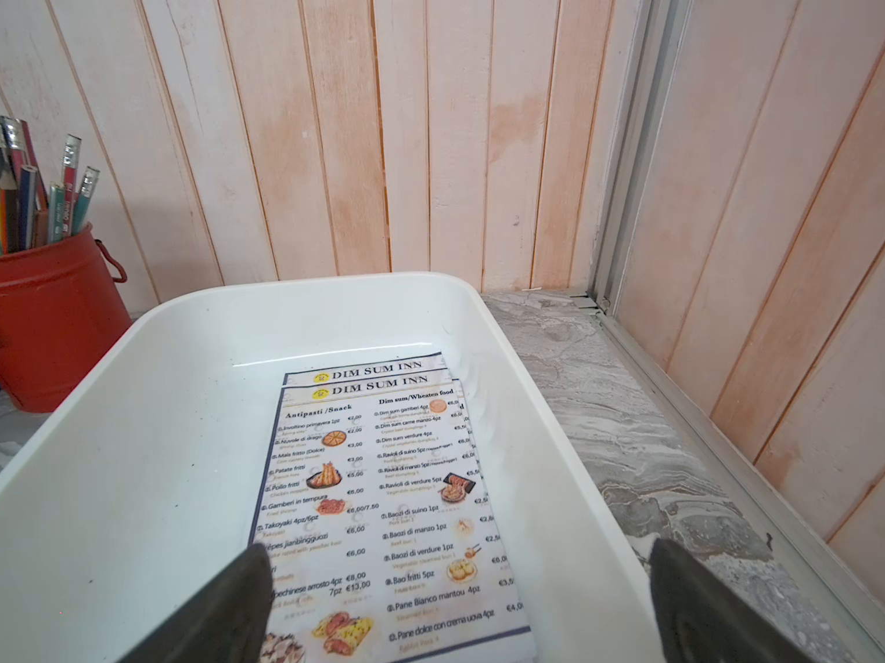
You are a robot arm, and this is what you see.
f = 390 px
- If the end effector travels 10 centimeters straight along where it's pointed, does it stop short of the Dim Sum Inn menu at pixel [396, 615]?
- no
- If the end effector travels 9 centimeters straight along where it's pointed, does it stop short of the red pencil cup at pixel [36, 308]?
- yes
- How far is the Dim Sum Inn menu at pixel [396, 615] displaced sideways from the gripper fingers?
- Should be 1.3 inches left.
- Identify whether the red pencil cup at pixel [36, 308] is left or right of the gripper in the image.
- I'm going with left.
